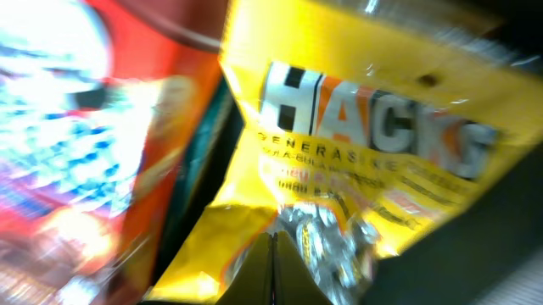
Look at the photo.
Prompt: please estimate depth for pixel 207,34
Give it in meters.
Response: 0.074

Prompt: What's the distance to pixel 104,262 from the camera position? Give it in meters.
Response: 0.094

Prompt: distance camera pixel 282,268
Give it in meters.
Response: 0.068

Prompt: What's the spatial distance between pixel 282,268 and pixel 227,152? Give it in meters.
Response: 0.076

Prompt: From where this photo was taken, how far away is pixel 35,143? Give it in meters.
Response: 0.079

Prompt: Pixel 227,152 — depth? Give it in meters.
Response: 0.135

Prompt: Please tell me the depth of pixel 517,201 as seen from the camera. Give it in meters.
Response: 0.100

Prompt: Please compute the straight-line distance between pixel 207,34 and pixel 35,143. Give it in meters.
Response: 0.059

